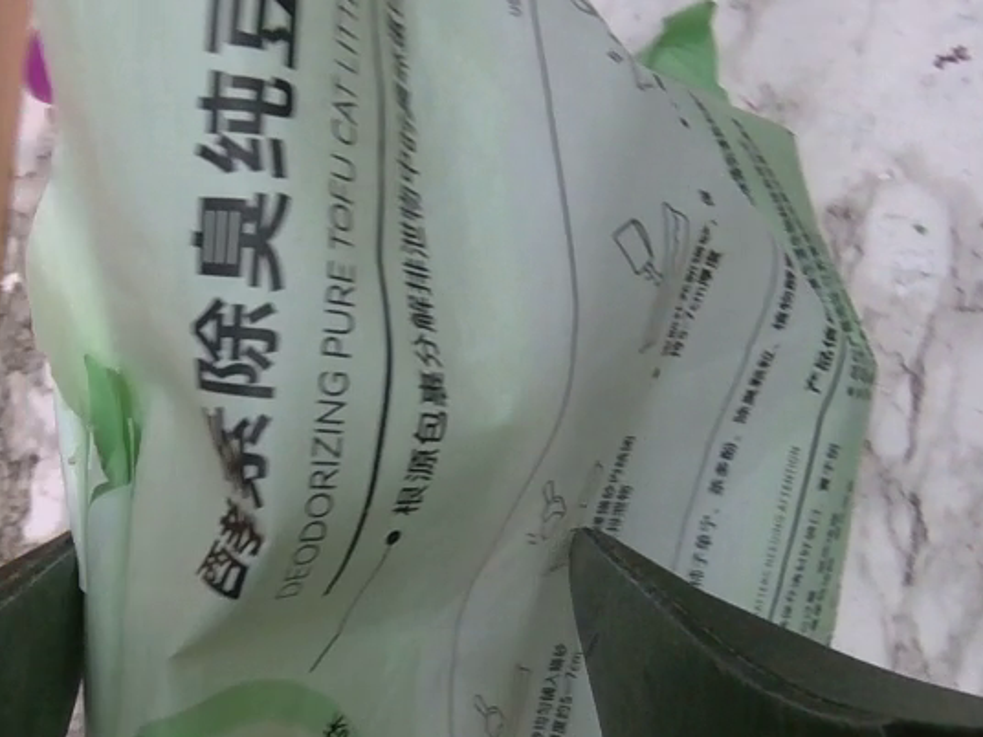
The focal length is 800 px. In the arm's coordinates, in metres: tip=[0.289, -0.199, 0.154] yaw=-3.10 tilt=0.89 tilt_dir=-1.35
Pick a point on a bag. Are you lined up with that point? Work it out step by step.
Bag: pixel (444, 319)
Going straight down, the gripper lands at: (335, 549)
Error right in the picture ~ 0.025 m
Error up in the picture ~ 0.036 m
Picture right, in the arm's axes = (cos(yaw), sin(yaw)) = (cos(-3.10), sin(-3.10)) = (-0.999, -0.042)
Picture up, in the arm's axes = (-sin(yaw), cos(yaw)) = (0.042, -0.999)
Move = error right * picture right + error up * picture up = 0.025 * (-0.999, -0.042) + 0.036 * (0.042, -0.999) = (-0.023, -0.037) m
Target = tip + move = (0.289, -0.199) + (-0.023, -0.037) = (0.266, -0.236) m
Length of the move = sqrt((-0.023)**2 + (-0.037)**2) = 0.044 m
Lined up (within 0.02 m)? 0.044 >= 0.02, so no
